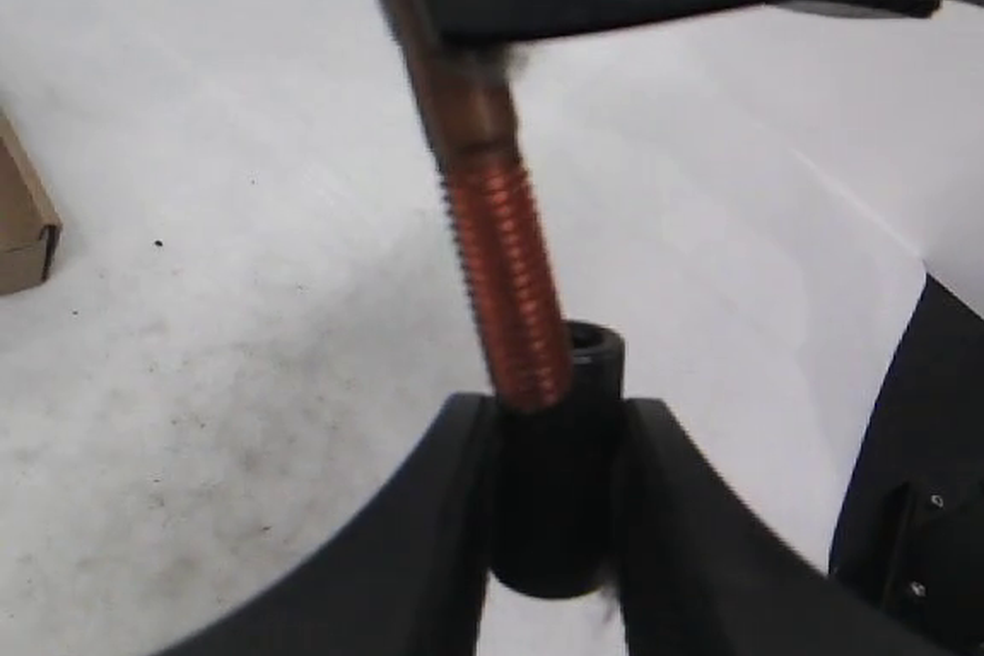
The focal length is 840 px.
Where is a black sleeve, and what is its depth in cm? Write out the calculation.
Location: (559, 528)
Opposite edges: (547, 599), (570, 321)
Apparent span = √((570 - 547)² + (599 - 321)²) = 279 px
Physical span ≈ 3.6 cm
Distance = focal length · physical span / apparent span = 840 · 3.6 / 279 = 10.8 cm
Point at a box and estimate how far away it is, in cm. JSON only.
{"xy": [21, 224], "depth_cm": 35.6}
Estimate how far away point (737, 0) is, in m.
0.074
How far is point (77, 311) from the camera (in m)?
0.365
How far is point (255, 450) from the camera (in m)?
0.363
